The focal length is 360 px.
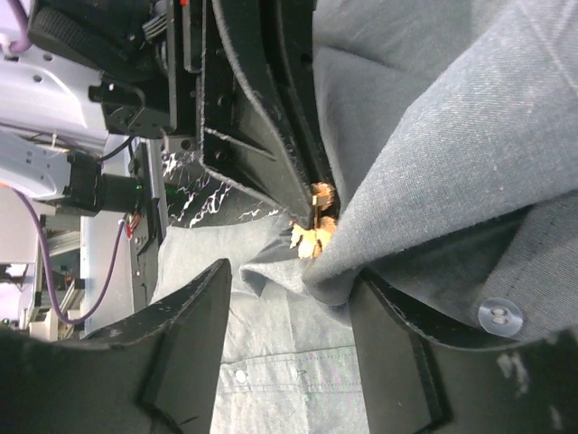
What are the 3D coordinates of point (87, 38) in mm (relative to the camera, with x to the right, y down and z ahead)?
(-121, -107, 206)

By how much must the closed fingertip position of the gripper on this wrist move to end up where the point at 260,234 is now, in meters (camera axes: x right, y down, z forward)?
(-0.029, -0.006, 0.185)

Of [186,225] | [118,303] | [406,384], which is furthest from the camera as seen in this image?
[118,303]

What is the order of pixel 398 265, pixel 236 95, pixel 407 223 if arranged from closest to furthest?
1. pixel 407 223
2. pixel 398 265
3. pixel 236 95

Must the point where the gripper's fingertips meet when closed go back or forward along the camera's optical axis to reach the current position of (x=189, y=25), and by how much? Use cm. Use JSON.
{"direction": "forward", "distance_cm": 2.2}

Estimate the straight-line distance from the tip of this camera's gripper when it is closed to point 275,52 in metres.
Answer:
0.10

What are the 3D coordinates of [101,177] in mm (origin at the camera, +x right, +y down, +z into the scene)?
(-302, -68, 555)

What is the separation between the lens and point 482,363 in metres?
0.05

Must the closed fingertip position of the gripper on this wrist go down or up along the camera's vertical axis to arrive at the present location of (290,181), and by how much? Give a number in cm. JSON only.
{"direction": "up", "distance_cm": 3.7}

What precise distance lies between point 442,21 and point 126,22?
189 millimetres

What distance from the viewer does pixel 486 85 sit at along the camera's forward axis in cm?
8.8

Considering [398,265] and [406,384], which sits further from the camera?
[398,265]

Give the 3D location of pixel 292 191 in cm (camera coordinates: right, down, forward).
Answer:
(0.0, -1.3, 15.7)

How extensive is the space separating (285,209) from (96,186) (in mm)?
484

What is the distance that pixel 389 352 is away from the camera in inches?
3.45

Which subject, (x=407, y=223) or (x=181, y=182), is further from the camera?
(x=181, y=182)

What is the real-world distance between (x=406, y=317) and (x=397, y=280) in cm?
6.9

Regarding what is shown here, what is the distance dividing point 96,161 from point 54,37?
389 mm

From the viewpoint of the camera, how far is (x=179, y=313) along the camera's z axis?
8.9 centimetres

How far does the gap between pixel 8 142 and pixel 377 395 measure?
1.638 feet

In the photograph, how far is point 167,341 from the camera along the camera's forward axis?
74 mm

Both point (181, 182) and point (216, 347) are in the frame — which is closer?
point (216, 347)

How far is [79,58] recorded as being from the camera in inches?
8.61

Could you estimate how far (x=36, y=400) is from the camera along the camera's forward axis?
0.137 ft

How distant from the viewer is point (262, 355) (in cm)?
31.5

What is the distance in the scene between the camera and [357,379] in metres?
0.23

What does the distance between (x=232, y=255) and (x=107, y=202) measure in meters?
0.31
